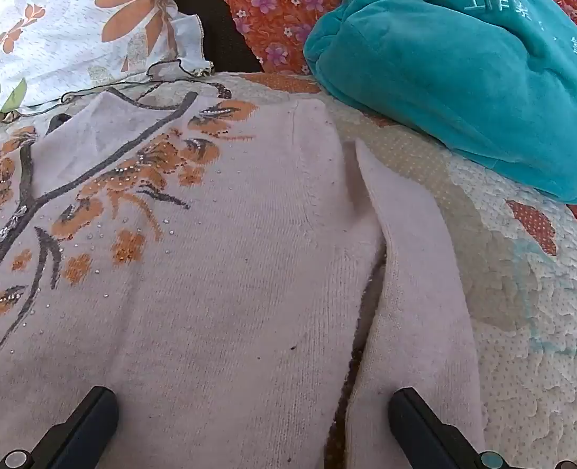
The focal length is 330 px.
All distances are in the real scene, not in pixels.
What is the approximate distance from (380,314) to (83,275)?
0.122 m

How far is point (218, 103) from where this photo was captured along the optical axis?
0.833 ft

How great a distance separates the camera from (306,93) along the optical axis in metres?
0.313

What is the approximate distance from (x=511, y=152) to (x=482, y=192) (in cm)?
5.5

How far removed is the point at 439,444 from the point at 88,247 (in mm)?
157

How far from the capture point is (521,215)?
227 mm

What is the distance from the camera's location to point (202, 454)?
78mm

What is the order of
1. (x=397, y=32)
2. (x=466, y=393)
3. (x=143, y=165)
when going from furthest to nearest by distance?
(x=397, y=32) → (x=143, y=165) → (x=466, y=393)

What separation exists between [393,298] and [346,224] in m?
0.056

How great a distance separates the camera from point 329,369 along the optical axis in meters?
0.084

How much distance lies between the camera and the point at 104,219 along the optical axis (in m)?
0.144

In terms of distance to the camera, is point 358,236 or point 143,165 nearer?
point 358,236

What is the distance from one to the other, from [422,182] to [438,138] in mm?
70

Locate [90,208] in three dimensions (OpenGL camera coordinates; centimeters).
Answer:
(-10.4, 1.8, -15.1)

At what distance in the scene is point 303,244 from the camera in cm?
14.9

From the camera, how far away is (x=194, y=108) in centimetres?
24.4

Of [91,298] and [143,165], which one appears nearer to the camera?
[91,298]

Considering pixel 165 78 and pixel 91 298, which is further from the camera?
pixel 165 78

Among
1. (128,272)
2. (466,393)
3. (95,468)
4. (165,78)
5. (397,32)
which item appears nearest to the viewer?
(95,468)

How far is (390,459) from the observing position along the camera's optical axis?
0.080m

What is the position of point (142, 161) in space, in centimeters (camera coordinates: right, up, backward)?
(-8.7, 4.8, -18.1)

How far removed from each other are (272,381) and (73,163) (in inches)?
8.11

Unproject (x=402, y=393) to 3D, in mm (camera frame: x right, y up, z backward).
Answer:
(37, -47, -88)
